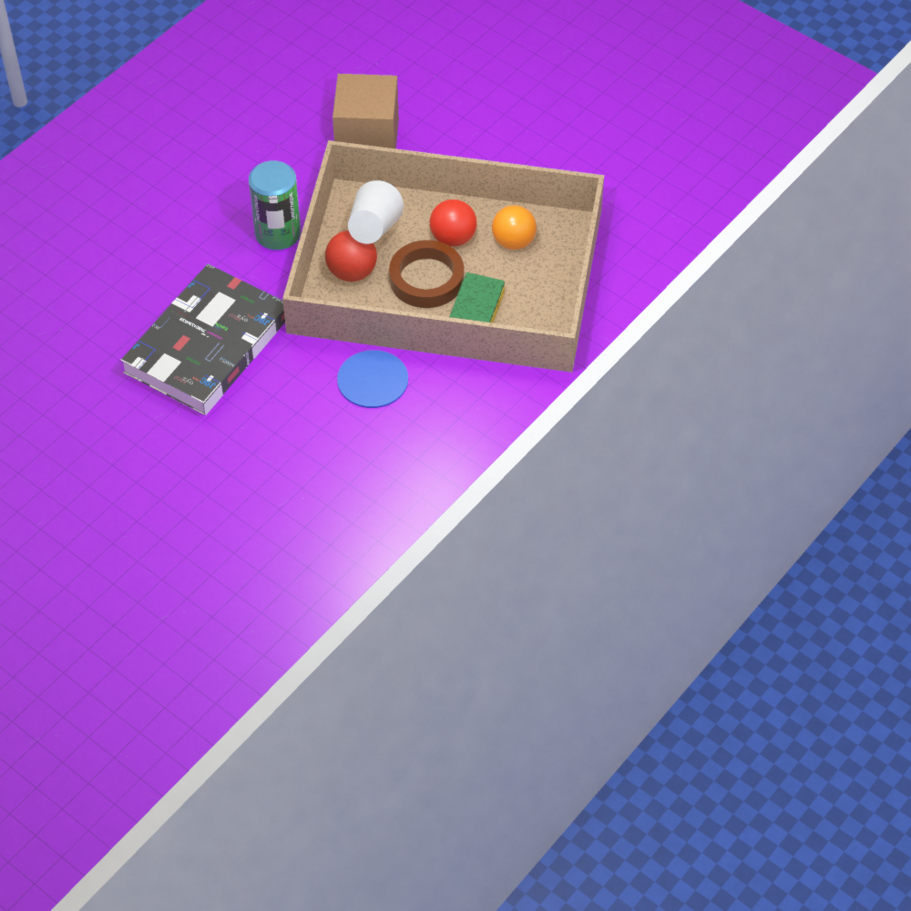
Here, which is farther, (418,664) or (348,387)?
(348,387)

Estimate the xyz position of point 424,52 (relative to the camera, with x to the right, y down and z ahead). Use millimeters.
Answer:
(-47, -620, 3238)

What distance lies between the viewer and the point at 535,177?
9.856ft

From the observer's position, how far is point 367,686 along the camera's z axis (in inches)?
88.42

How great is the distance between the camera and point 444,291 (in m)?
2.924

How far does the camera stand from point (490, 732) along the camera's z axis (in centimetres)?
268.7

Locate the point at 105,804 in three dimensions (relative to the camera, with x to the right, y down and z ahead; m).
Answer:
(-0.416, 0.415, 2.501)

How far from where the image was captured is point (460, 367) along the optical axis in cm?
288.1

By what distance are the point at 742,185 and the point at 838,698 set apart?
2.871 ft

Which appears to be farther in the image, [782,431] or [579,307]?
[782,431]

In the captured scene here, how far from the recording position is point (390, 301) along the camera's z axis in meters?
2.946

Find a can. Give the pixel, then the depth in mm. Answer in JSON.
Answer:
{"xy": [274, 205], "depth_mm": 2924}

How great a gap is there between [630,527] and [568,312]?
0.381 metres

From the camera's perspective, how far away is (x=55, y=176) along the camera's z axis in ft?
10.136

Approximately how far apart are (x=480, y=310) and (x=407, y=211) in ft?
0.760

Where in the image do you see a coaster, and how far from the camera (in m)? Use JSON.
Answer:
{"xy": [373, 379], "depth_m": 2.865}

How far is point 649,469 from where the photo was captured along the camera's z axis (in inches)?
103.58

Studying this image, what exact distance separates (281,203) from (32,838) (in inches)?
37.49
